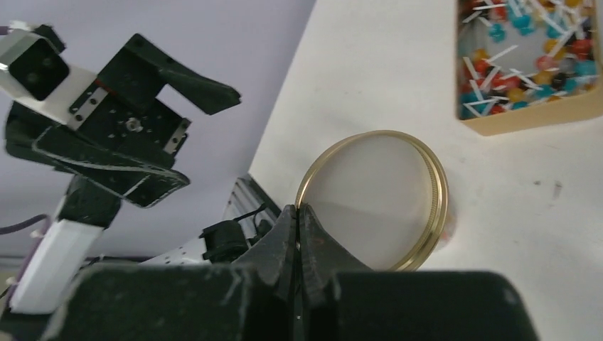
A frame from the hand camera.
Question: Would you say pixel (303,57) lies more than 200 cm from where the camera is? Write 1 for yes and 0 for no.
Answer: 0

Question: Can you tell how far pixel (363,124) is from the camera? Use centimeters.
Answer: ~50.0 cm.

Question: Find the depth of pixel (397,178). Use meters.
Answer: ~0.160 m.

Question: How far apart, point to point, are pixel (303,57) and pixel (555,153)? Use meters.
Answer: ~0.547 m.

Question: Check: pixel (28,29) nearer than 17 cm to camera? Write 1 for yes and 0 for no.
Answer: 0

